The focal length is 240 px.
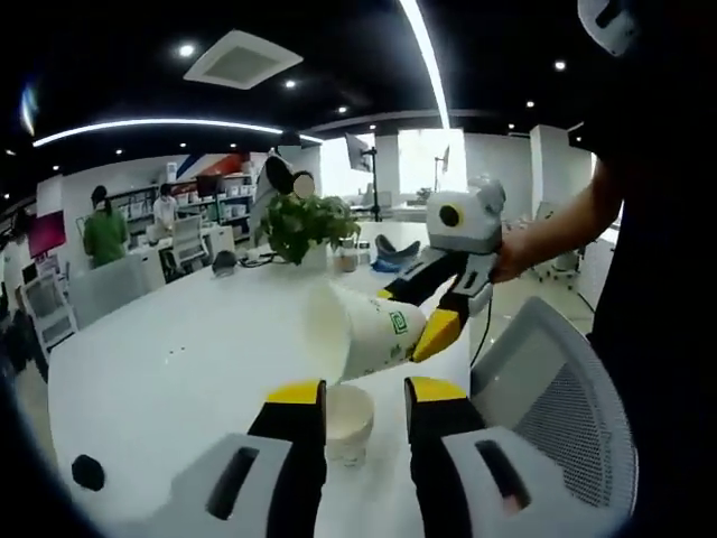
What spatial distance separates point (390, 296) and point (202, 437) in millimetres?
353

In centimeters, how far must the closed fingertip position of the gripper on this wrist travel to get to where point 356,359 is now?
1.3

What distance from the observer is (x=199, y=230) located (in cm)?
245.1

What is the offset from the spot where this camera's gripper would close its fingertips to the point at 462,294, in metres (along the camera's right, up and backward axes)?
(0.087, 0.028, -0.067)

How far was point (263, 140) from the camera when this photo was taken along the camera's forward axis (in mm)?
5083

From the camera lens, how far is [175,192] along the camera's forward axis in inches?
142.65

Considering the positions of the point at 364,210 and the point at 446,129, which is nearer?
the point at 364,210

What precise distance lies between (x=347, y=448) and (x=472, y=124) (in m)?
6.059

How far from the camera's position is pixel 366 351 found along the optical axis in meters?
0.140

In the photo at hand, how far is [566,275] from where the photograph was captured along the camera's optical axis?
8.365 feet

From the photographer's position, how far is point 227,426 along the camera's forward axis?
10.14 inches

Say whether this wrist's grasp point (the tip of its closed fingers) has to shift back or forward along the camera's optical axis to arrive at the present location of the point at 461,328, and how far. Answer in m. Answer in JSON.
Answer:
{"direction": "forward", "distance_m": 0.057}

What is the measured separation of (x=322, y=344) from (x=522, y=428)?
29.2 cm

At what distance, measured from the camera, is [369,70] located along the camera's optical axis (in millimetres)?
2695

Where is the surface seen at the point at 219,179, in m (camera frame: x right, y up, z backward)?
(-2.488, 1.517, -3.312)

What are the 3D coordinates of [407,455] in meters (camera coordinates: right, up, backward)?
(0.055, -0.238, -0.229)

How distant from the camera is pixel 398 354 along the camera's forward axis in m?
0.161

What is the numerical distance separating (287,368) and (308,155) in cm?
642.8

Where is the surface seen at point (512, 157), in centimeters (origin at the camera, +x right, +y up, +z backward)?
(343.1, 256.6, -426.3)

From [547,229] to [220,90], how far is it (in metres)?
4.128

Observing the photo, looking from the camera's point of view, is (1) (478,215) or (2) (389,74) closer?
(1) (478,215)

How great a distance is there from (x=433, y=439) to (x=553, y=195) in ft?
17.339

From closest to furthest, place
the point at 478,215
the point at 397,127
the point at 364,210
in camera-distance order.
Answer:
the point at 478,215
the point at 364,210
the point at 397,127

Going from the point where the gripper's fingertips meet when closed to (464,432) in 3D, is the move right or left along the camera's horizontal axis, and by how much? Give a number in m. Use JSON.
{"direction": "right", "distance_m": 0.037}

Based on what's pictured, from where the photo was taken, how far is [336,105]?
13.105 ft

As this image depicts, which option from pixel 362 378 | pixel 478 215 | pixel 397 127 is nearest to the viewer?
pixel 478 215

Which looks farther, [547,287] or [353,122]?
[353,122]
